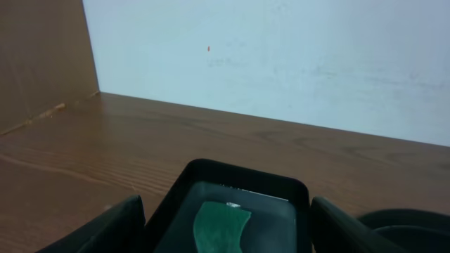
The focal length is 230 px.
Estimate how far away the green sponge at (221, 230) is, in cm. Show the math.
Physical size ≈ 5.9 cm
Endpoints: (194, 224), (240, 235)
Apparent size = √((240 - 194)² + (235 - 224)²) = 47 px
Depth = focal length × physical size / apparent size = 230 × 5.9 / 47 = 28.9 cm
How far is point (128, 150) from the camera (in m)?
0.459
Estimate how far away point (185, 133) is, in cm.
53.0
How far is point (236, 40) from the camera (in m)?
0.556
